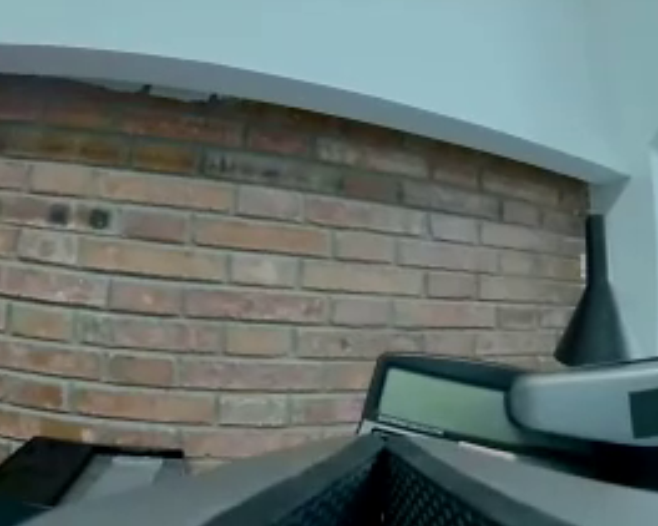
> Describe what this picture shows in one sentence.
A wrist or gripper camera looks up past grey and black equipment at a reddish-brown brick wall, with a pale blue-white surface above it.
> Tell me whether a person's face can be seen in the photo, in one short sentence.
No, there is no face in view.
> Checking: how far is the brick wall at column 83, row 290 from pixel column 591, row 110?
105.4 centimeters
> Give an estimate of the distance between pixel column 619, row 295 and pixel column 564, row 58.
56.2 centimeters
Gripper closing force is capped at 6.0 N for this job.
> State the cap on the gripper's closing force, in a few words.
6.0 N
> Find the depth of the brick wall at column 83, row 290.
56.1 centimeters
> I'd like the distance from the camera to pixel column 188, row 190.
61.0 centimeters
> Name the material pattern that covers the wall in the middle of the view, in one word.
Brick
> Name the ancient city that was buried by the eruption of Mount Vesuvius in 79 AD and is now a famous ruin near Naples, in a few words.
Pompeii
